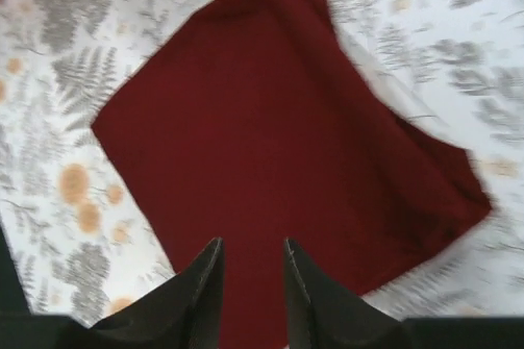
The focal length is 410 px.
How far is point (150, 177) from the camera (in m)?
0.348
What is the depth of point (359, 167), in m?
0.277
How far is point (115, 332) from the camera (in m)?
0.069
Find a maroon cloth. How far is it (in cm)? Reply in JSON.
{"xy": [248, 136], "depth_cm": 31.8}
